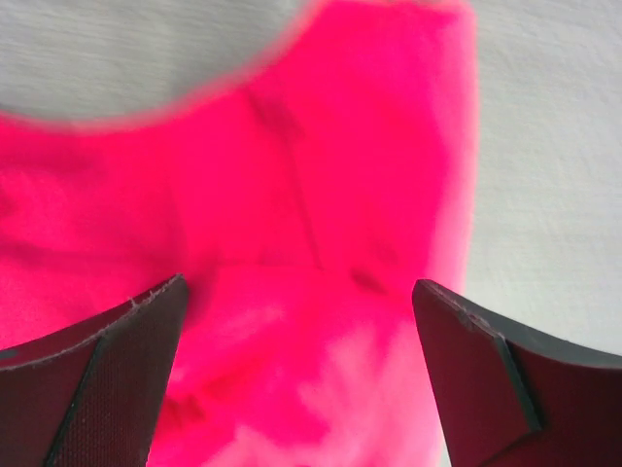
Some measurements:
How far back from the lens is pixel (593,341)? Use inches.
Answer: 9.6 inches
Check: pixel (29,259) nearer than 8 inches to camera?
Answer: yes
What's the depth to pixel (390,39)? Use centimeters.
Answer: 15.5 centimeters
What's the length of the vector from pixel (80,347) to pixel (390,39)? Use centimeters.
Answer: 15.2 centimeters
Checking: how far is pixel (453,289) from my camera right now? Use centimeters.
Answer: 19.9 centimeters
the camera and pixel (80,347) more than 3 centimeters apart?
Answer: yes
